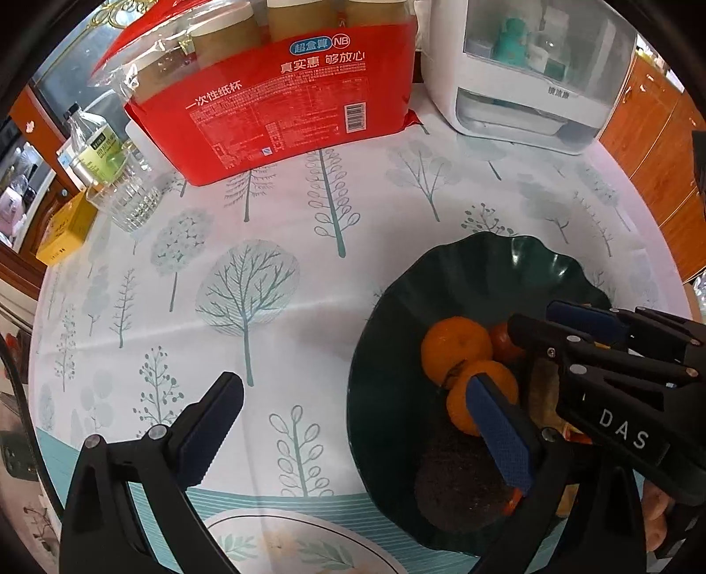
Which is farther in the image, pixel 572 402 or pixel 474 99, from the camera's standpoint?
pixel 474 99

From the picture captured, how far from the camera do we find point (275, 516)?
149 millimetres

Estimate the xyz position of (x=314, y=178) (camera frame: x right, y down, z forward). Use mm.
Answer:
(-38, -125, 259)

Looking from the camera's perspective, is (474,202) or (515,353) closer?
(515,353)

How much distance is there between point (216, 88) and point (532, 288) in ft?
1.027

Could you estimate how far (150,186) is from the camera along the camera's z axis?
265 millimetres

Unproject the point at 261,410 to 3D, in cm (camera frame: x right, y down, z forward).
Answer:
(-6.6, 8.3, 18.1)

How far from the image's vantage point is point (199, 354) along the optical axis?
0.200 m

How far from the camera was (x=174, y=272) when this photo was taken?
0.233 metres

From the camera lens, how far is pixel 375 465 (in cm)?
14.3

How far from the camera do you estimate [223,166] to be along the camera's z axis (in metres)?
0.253

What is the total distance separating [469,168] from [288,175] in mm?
196

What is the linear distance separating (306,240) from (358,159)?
0.115m

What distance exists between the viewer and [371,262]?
8.55 inches

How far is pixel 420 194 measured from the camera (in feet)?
0.786

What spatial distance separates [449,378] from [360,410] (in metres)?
0.057

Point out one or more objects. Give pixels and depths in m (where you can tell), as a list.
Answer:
- dark green scalloped bowl [508, 265]: 0.187 m
- white appliance [530, 75]
- orange [455, 349]: 0.146 m
- yellow box [66, 230]
- bottle [95, 146]
- glass [133, 199]

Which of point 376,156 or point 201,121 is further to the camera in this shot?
point 376,156
